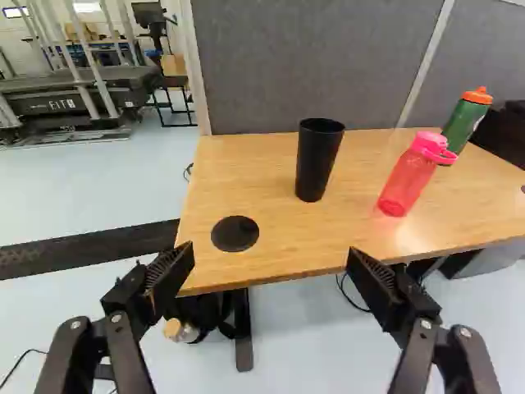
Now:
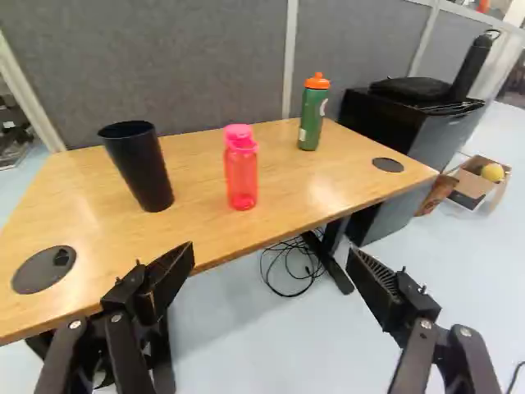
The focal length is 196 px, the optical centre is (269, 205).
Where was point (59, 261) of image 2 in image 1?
[247, 228]
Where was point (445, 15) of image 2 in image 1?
out of view
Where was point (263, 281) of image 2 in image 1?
[339, 290]
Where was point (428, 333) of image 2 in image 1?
on the gripper
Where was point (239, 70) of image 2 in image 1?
[373, 75]
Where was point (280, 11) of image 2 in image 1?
[431, 20]
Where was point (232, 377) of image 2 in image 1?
[305, 372]
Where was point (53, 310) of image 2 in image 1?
[256, 271]
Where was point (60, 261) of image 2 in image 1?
[248, 228]
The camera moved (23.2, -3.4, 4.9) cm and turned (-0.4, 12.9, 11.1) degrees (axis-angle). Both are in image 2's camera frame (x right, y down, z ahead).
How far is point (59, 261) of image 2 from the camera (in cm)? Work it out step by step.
Match in image 1: (247, 228)
Lens distortion: too large to triangulate
Depth ≈ 31.9 cm
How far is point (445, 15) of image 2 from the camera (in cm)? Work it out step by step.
Match in image 1: out of view, so can't triangulate
Depth ≈ 99.2 cm
